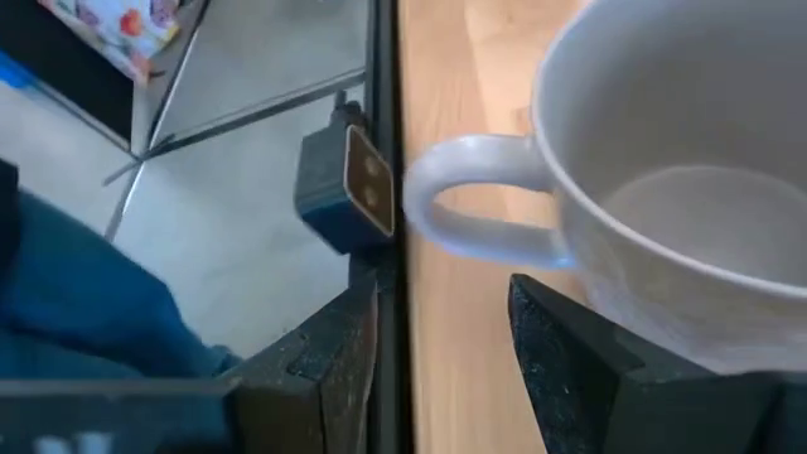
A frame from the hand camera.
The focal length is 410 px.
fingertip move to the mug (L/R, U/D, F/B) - 8.7 cm to the right; 2.9 cm up; 5.8 cm forward
